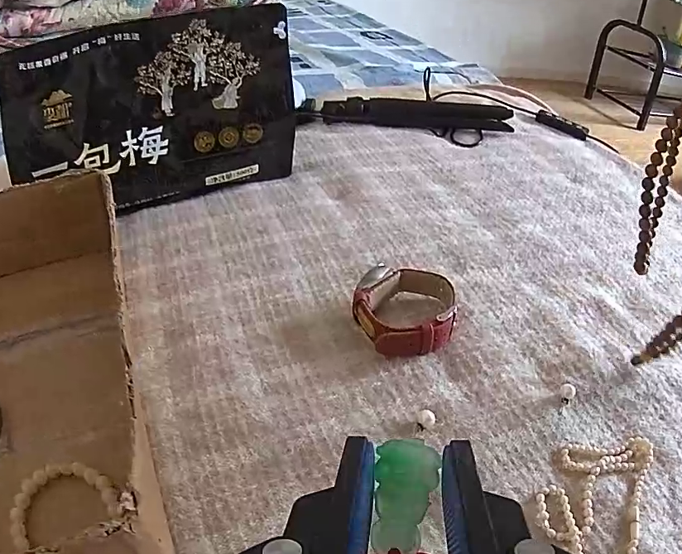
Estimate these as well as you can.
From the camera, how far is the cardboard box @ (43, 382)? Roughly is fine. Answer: 25 cm
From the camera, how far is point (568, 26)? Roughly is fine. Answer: 186 cm
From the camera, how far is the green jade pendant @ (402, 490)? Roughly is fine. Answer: 11 cm
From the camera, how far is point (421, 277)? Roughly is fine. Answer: 31 cm
